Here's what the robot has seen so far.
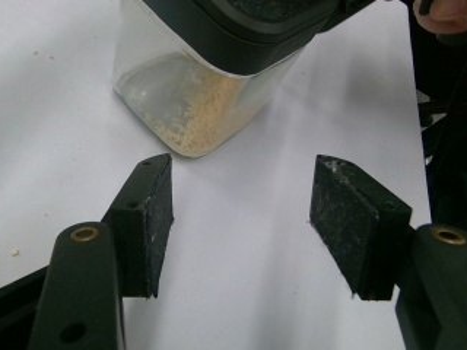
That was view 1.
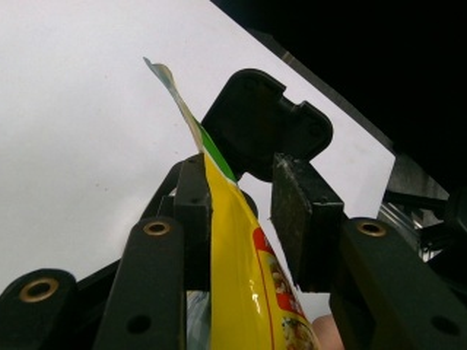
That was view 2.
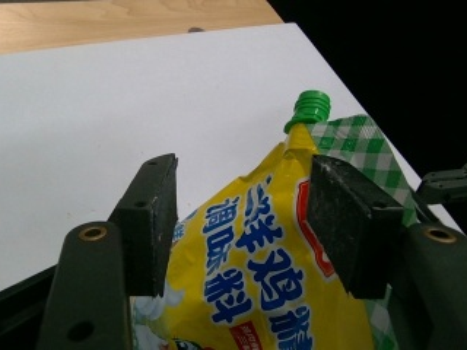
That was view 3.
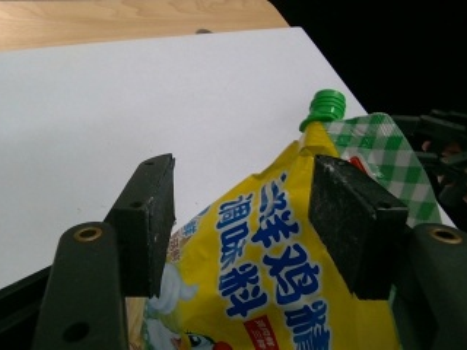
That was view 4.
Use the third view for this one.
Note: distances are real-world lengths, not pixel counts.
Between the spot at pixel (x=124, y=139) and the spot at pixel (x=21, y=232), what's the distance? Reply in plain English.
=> They're about 11.9 cm apart.
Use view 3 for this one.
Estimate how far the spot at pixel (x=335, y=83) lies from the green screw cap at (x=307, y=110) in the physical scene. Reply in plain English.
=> Around 47.9 cm.
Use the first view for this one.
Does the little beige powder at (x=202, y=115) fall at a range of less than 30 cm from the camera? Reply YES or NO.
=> YES
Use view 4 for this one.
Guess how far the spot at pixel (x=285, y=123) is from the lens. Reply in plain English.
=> Close to 44.2 cm.
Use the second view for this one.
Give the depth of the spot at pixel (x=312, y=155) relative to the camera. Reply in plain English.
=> About 20.6 cm.
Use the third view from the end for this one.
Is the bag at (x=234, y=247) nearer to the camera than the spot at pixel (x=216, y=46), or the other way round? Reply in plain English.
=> Closer: the bag at (x=234, y=247)
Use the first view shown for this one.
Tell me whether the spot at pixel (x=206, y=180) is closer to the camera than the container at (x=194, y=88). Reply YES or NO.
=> NO
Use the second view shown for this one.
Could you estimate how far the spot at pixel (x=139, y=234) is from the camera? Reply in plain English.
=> The spot at pixel (x=139, y=234) sits about 7.0 cm away.
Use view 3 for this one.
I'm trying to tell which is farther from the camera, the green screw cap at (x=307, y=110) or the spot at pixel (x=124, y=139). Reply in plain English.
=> The spot at pixel (x=124, y=139), it's more distant.
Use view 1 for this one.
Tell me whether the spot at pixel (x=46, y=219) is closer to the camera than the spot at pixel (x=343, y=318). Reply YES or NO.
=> YES
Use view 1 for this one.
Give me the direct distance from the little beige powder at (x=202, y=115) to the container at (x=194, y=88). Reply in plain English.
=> It comes to 1.4 cm.
